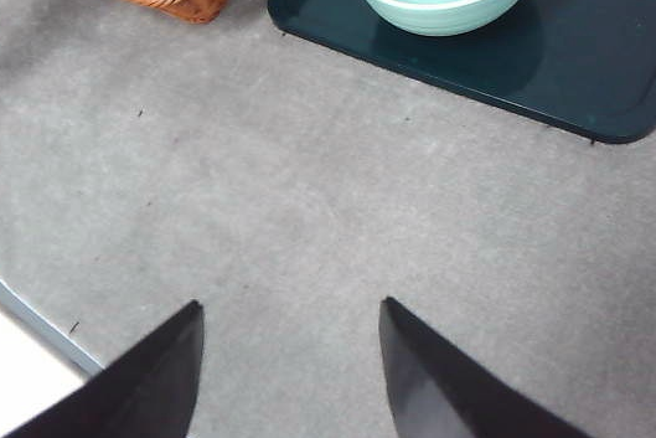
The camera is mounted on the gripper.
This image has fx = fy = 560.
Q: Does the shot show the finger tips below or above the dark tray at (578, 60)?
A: The finger tips appear below the dark tray at (578, 60) in the shot.
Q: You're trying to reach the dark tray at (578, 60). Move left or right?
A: I'm going with right.
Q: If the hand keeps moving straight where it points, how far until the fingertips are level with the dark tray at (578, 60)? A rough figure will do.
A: Roughly 23 cm.
